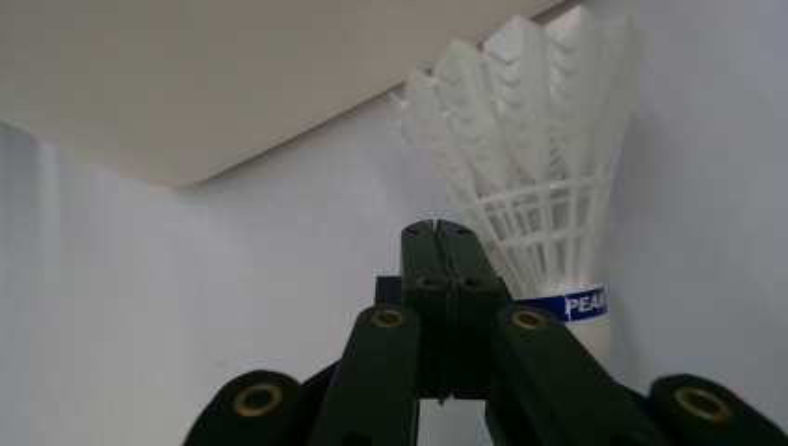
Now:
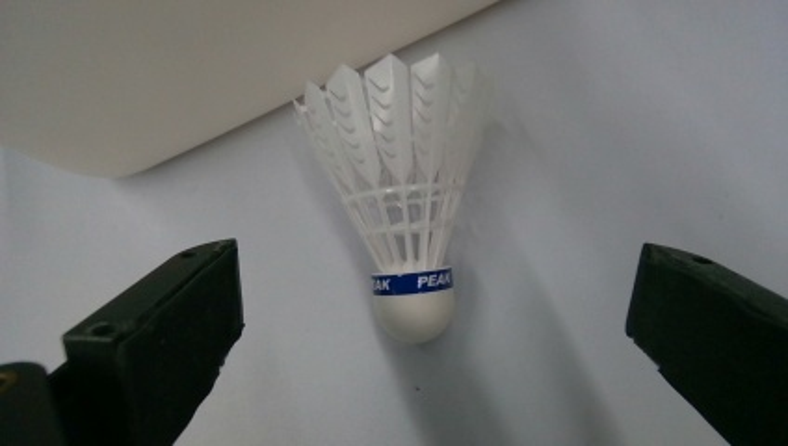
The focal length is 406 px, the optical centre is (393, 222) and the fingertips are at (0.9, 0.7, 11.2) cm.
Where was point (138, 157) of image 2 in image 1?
[208, 161]
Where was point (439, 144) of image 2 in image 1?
[585, 125]
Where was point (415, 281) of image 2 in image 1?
[562, 306]
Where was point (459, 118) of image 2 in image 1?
[610, 88]
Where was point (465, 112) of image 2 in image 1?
[616, 80]
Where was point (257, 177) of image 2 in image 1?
[336, 186]
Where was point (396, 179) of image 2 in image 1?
[530, 176]
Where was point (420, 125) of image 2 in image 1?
[560, 103]
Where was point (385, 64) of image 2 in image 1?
[510, 28]
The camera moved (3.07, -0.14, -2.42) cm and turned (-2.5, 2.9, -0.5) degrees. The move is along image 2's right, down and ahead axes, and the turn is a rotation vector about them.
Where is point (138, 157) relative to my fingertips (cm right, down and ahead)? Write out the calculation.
Same point in image 1: (208, 161)
Lens distortion: small
Corrected for the turn = (208, 161) rotated by (2.5, -2.9, 0.5) degrees = (182, 139)
Disparity in x = 182 - 138 = 44 px
Pixels from centre = 182 - 393 = -211 px
Depth = (focal length · move right - pixels from centre · move ahead) / disparity = (406 · 3.07 - (-211) · (-2.42)) / 44 = (1246.42 - 510.62) / 44 = 735.8 / 44 = 16.7 cm
Right of the camera ≈ -10.6 cm
Down from the camera ≈ -2.8 cm
From the fingertips = (right, down, depth) - fingertips = (-10.6, -2.8, 16.7) - (0.9, 0.7, 11.2) = (-11.5, -3.5, 5.5) cm
Between the fingers? no
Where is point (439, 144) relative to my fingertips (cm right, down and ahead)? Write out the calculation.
Same point in image 1: (585, 125)
Lens distortion: small
Corrected for the turn = (585, 125) rotated by (2.5, -2.9, 0.5) degrees = (563, 110)
Disparity in x = 563 - 439 = 124 px
Pixels from centre = 563 - 393 = 170 px
Depth = (focal length · move right - pixels from centre · move ahead) / disparity = (406 · 3.07 - 170 · (-2.42)) / 124 = (1246.42 - (-411.4)) / 124 = 1657.82 / 124 = 13.4 cm
Right of the camera = (x - centre x) · depth / focal length = (439 - 393) · 13.4 / 406 = 1.5 cm
Down from the camera = (y - centre y) · depth / focal length = (144 - 222) · 13.4 / 406 = -2.6 cm
From the fingertips = (right, down, depth) - fingertips = (1.5, -2.6, 13.4) - (0.9, 0.7, 11.2) = (0.6, -3.3, 2.2) cm
Between the fingers? no
